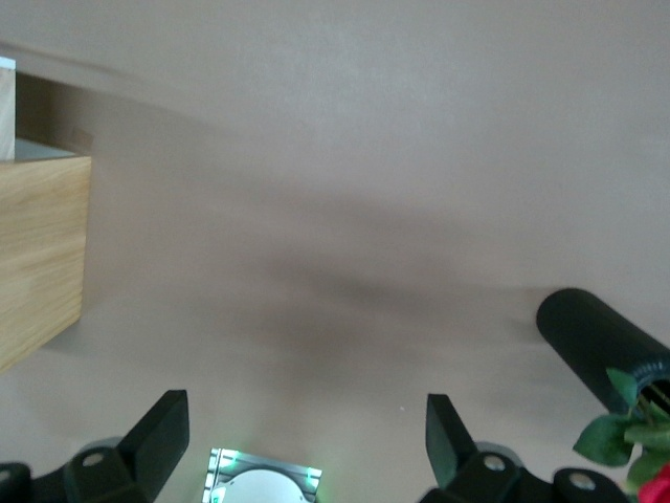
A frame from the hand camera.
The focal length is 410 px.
How much farther forward along the approach axis is the red flower at (628, 436) than the fingertips?
1) 0.272 meters
2) 0.172 meters
3) 0.430 meters
2) 0.172 meters
Which side of the fingers is the red flower at (628, 436) on, and how far over?
1) 0.267 meters to the right
2) 0.267 meters to the left
1) 0.267 meters to the right
vertical distance from gripper axis to the red flower at (628, 436) (tool frame)?
1) 0.122 meters up
2) 0.122 meters down
2) 0.122 meters down
